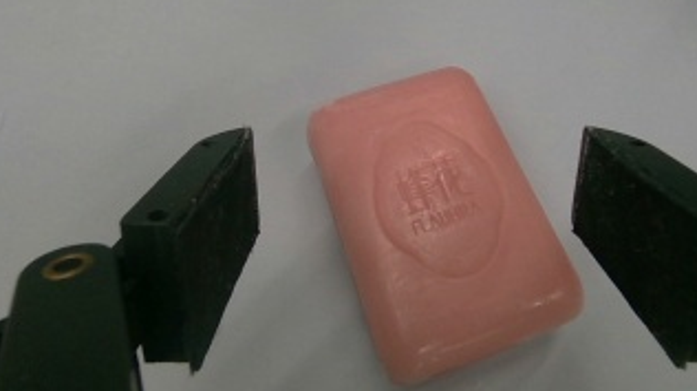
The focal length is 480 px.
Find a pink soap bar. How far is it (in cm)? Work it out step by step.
Position in the image: (468, 283)
Opposite edges: (392, 84), (491, 351)
Span in the image = √((491 - 392)² + (351 - 84)²) = 285 px
Real span ≈ 7.4 cm
Distance from the camera = focal length × real span / span in the image = 480 × 7.4 / 285 = 12.5 cm
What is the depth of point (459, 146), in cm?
13.0
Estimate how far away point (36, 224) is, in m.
0.150
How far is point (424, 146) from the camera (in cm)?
13.0
